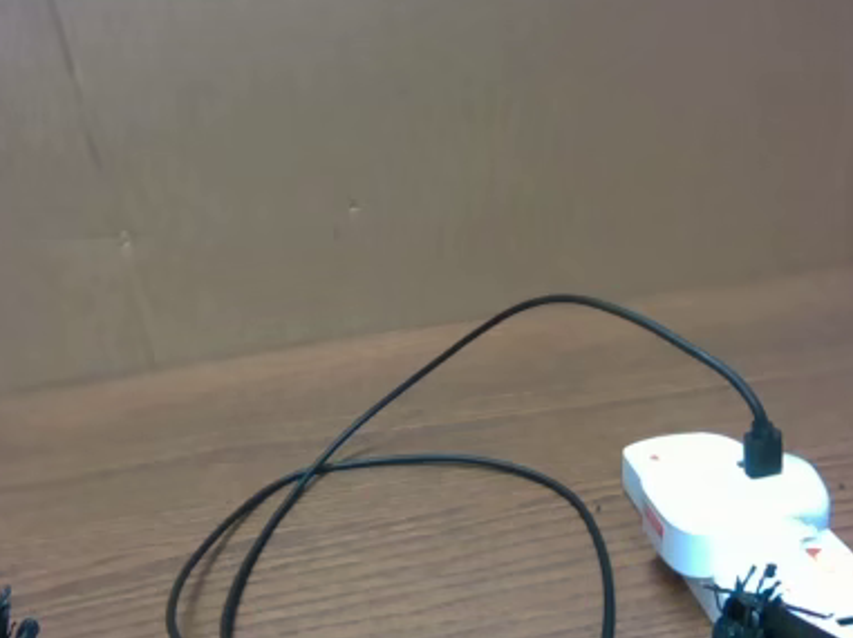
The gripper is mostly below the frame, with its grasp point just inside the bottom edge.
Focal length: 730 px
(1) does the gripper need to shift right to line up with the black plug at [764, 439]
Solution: yes
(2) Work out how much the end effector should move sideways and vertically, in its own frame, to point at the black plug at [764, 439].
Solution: right by 6.5 inches, down by 3.3 inches
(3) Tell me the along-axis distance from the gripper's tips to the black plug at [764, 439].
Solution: 7.4 inches
